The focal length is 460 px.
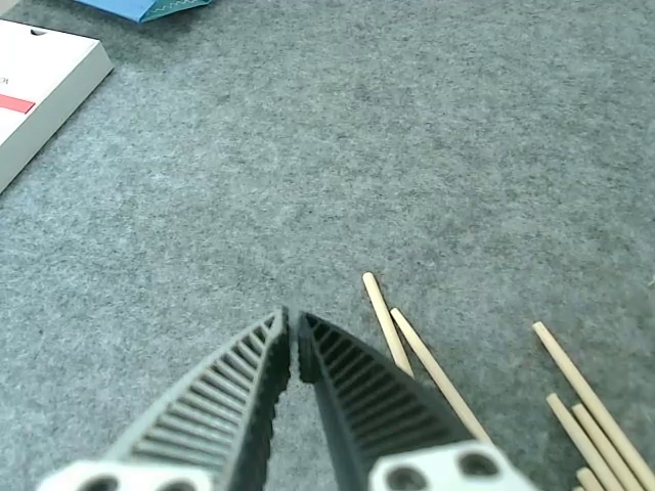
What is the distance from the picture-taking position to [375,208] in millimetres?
255

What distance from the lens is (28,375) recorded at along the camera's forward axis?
0.220 m

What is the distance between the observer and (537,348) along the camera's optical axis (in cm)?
20.9

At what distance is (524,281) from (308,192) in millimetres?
123

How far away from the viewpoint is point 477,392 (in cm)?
20.1

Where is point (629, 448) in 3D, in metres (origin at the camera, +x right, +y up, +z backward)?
(0.119, -0.079, -0.180)

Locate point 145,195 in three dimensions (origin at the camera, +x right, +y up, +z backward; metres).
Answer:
(-0.105, 0.029, -0.271)

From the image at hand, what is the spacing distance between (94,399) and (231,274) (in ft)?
0.275

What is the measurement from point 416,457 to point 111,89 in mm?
330

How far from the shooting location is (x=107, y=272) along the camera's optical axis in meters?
0.246

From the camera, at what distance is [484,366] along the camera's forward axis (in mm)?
206

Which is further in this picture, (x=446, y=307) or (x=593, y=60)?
(x=593, y=60)

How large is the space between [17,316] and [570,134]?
321 mm

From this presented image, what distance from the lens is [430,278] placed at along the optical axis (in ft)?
0.755

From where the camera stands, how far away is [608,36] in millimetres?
318

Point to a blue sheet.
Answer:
(142,9)

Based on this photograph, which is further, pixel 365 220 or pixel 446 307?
pixel 365 220

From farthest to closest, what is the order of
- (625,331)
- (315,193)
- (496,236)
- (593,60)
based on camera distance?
(593,60) > (315,193) > (496,236) > (625,331)

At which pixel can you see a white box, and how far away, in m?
(41, 86), 0.295 m
